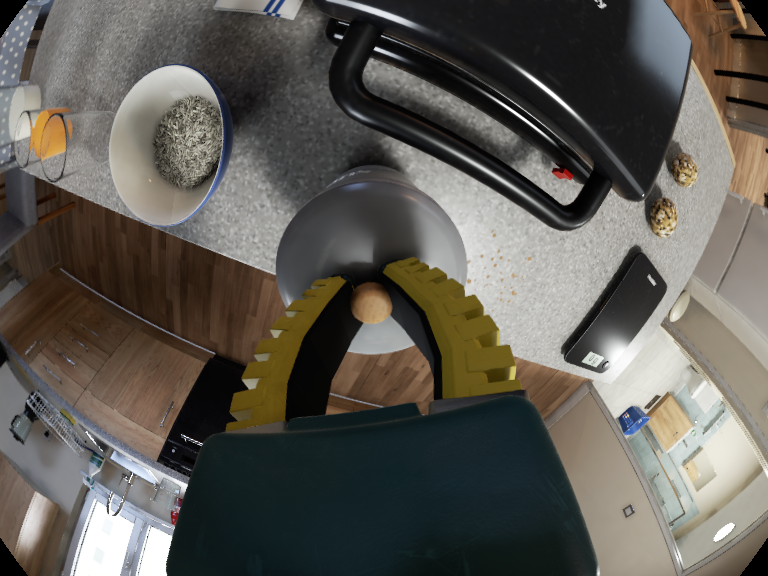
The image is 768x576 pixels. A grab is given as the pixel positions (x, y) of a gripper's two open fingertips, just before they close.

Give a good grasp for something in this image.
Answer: [[653, 239], [659, 191]]

